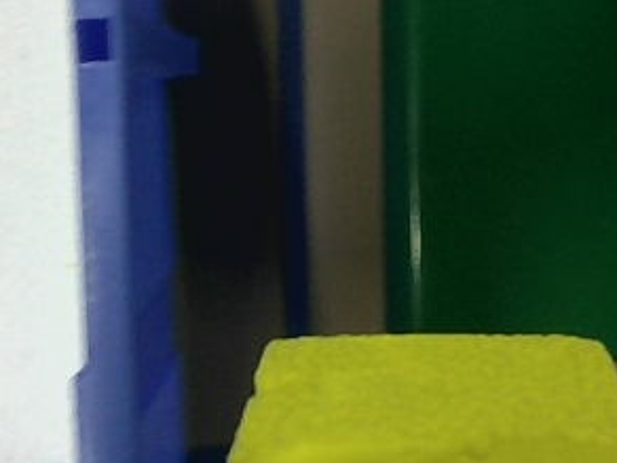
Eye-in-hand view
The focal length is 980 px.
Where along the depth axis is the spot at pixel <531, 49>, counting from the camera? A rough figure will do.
0.30 m

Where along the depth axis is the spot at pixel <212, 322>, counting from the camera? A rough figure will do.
0.38 m

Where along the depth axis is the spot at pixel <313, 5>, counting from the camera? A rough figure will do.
0.37 m

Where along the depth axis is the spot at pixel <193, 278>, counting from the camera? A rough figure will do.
0.38 m

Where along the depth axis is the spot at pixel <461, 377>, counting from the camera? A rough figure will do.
0.15 m

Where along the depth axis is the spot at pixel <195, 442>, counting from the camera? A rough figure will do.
0.39 m

